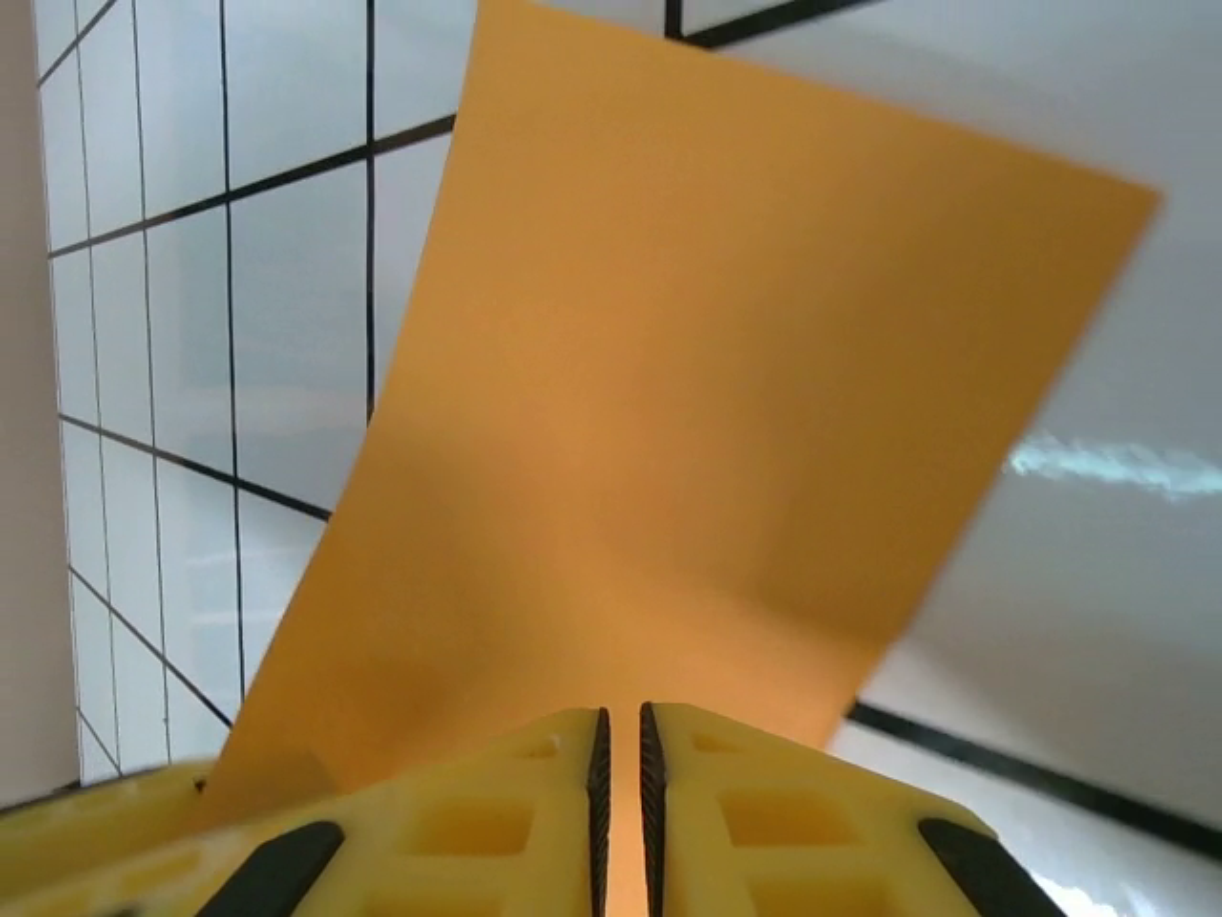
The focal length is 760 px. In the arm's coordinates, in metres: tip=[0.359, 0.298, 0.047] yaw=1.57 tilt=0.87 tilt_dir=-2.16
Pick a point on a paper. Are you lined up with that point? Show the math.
Paper: at (745, 316)
Where the gripper would land if lowered vertically: (780, 680)
Gap right in the picture ≈ -0.004 m
Gap up in the picture ≈ 0.057 m
Picture right, in the arm's axes = (cos(yaw), sin(yaw)) = (cos(1.57), sin(1.57)) = (0.001, 1.000)
Picture up, in the arm's axes = (-sin(yaw), cos(yaw)) = (-1.000, 0.001)
Move = gap right × picture right + gap up × picture up = -0.004 × (0.001, 1.000) + 0.057 × (-1.000, 0.001) = (-0.057, -0.004) m
Goal = tip + move = (0.359, 0.298) + (-0.057, -0.004) = (0.302, 0.294) m
Length of the move = √((-0.057)² + (-0.004)²) = 0.057 m
Lined up (within 0.02 m)? 0.057 ≥ 0.02, so no
